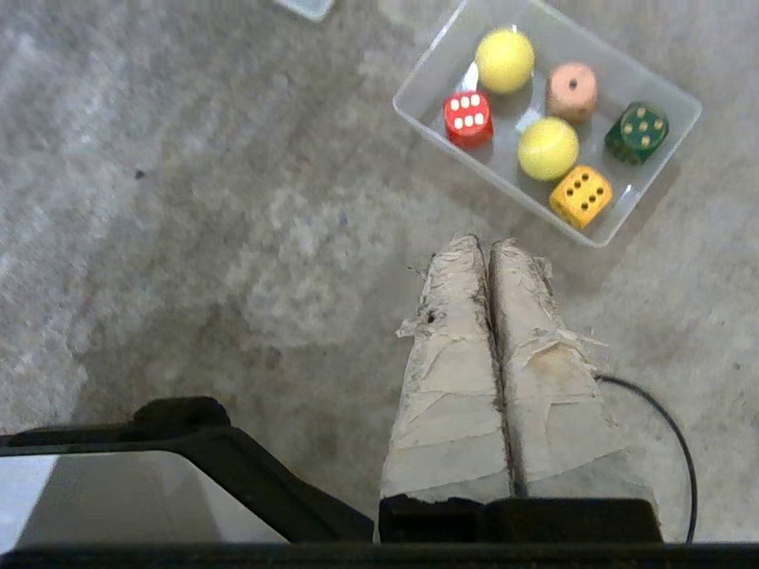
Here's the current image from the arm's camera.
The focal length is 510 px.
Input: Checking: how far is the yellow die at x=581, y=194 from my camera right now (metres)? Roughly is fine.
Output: Around 0.51 m.
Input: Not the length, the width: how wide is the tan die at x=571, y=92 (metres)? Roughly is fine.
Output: About 0.05 m.
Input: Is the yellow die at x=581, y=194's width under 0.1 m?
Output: yes
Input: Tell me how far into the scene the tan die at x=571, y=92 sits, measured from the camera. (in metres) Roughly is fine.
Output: It's about 0.52 m away.
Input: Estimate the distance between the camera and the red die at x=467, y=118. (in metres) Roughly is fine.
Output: Roughly 0.53 m from the viewpoint.
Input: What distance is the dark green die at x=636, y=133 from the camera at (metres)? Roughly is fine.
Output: It's roughly 0.51 m from the lens.
